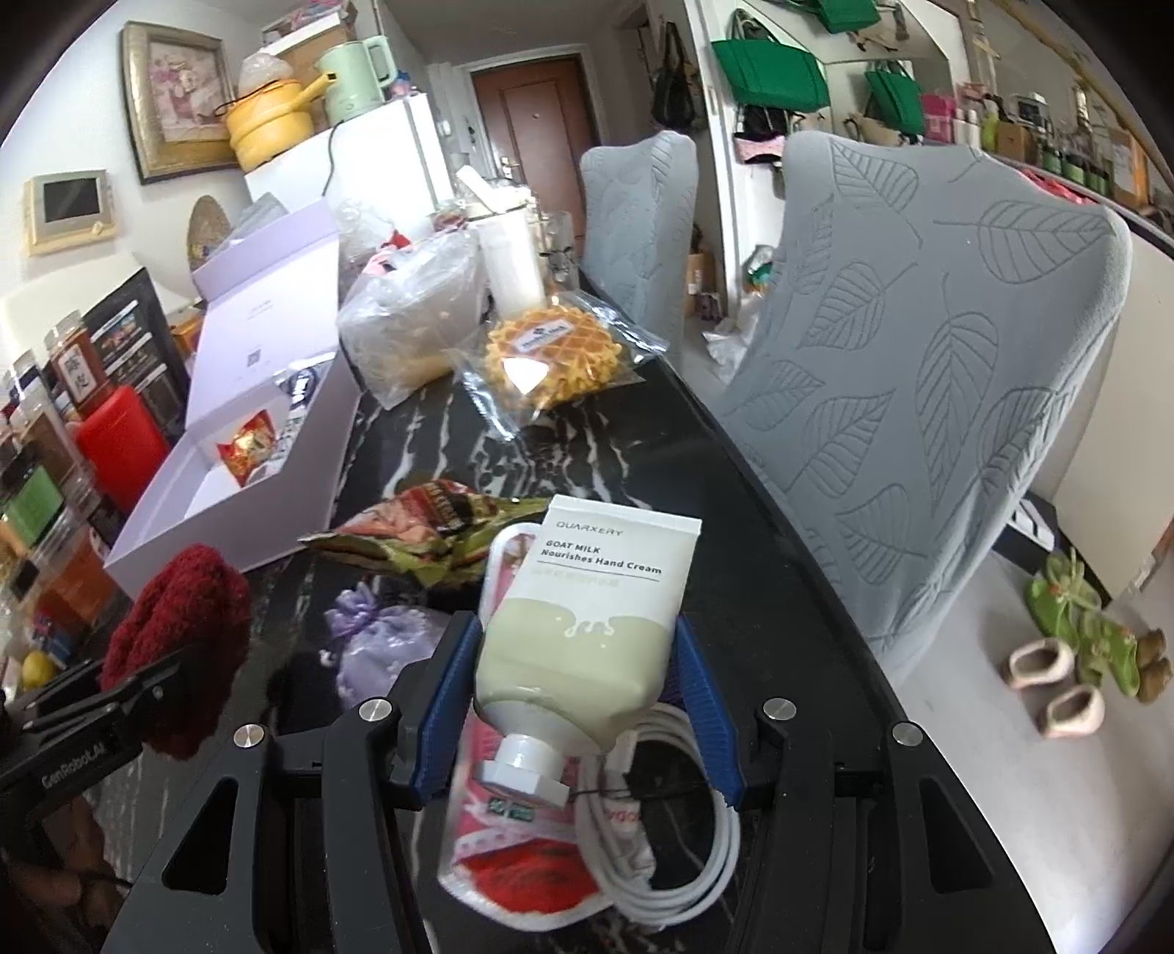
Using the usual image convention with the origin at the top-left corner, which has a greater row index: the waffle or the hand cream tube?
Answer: the hand cream tube
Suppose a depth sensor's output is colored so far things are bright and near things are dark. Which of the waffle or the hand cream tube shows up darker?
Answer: the hand cream tube
